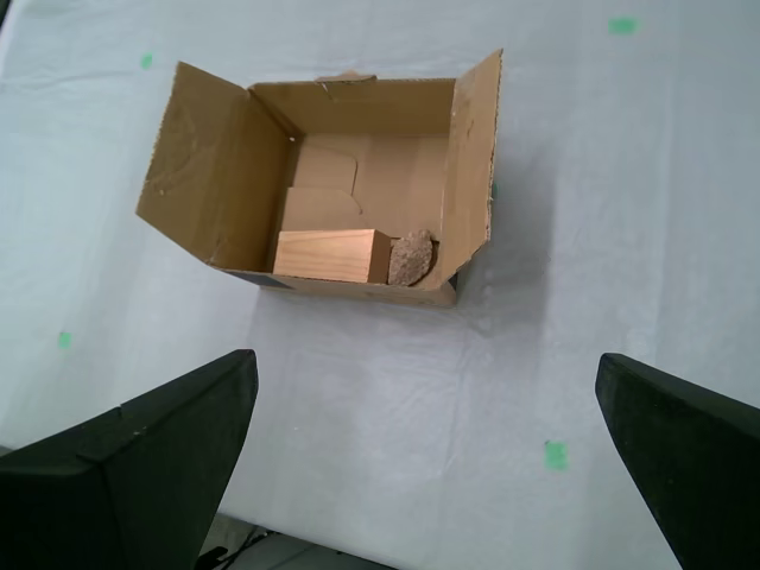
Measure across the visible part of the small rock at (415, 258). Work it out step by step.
True span ≈ 4.2 cm
Edge pixels: (391, 258), (431, 258)
Apparent span = 431 − 391 = 40 px
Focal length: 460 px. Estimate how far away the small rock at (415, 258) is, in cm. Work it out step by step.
Distance from the camera = focal length × true span ÷ apparent span = 460 × 4.2 ÷ 40 = 48.3 cm
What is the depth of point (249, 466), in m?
0.510
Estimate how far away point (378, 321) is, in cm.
50.2
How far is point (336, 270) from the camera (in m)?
0.465
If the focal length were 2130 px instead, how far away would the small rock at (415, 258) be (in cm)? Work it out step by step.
Distance from the camera = focal length × true span ÷ apparent span = 2130 × 4.2 ÷ 40 = 223.7 cm
